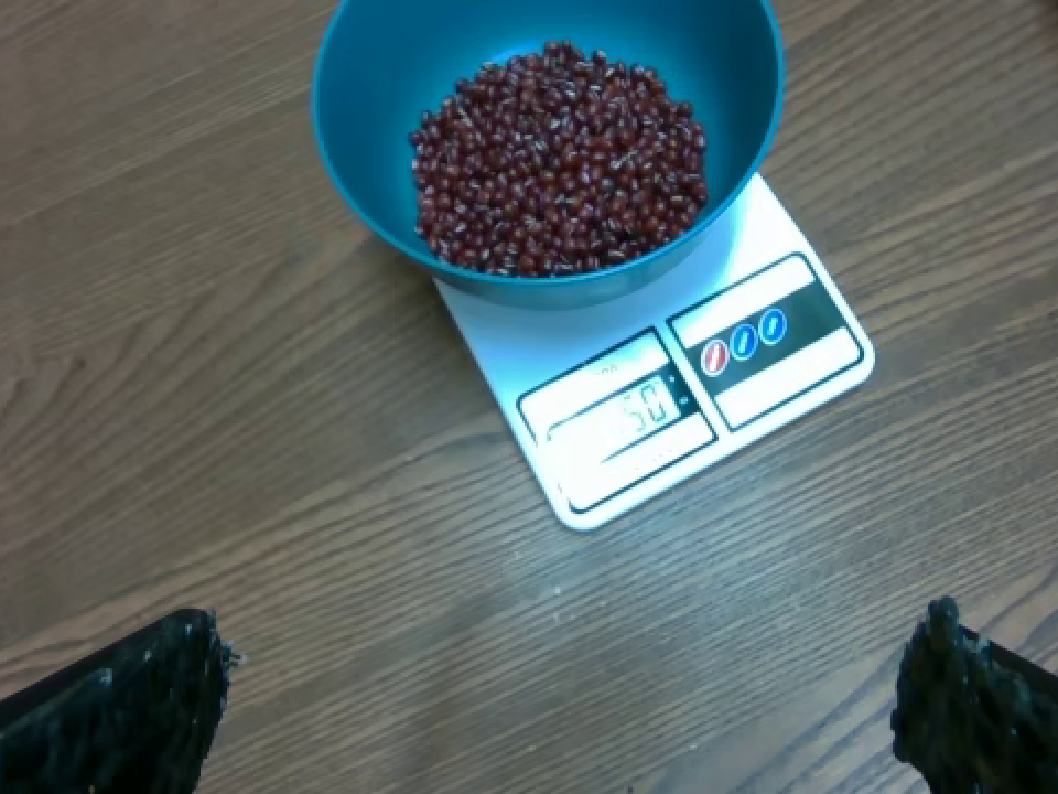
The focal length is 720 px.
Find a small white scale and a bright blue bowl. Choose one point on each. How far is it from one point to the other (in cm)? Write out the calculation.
Small white scale: pixel (642, 382), depth ≈ 30.4 cm
Bright blue bowl: pixel (406, 45), depth ≈ 29.4 cm
Offset across the image ≈ 17.0 cm
Depth offset = 30.4 - 29.4 = 1.0 cm
Straight-line distance = sqrt(offset across the image^2 + depth offset^2) = sqrt(17.0^2 + 1.0^2) = 17.0 cm
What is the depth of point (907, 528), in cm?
29.7
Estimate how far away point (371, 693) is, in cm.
29.3
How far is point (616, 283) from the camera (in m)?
0.252
